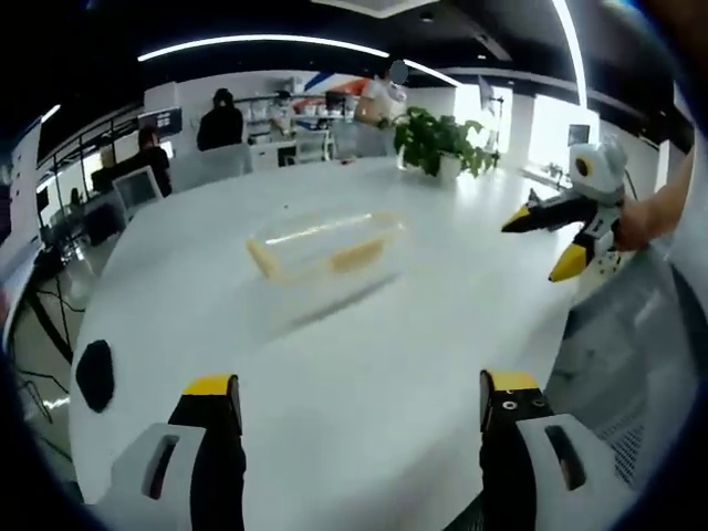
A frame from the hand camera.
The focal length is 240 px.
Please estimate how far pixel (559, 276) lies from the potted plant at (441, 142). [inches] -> 26.1 in
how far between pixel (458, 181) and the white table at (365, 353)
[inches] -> 35.4 in
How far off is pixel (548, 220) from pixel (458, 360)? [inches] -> 8.5 in
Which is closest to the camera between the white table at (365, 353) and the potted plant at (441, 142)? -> the white table
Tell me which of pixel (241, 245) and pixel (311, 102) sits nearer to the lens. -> pixel (241, 245)
